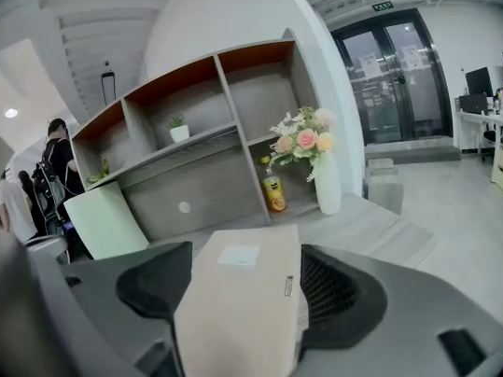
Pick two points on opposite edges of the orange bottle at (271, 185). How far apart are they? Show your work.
Real span ~ 20.2 cm
Endpoints: (264, 156), (278, 212)
Apparent span = sqrt((278 - 264)**2 + (212 - 156)**2) = 58 px
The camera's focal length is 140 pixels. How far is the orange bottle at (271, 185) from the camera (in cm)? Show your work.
Distance from the camera = focal length * real span / apparent span = 140 * 20.2 / 58 = 48.8 cm
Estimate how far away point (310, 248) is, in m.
0.076
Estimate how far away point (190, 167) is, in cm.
50.6
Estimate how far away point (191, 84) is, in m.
0.431
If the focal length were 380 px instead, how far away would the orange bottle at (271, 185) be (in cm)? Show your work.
Distance from the camera = focal length * real span / apparent span = 380 * 20.2 / 58 = 132.3 cm
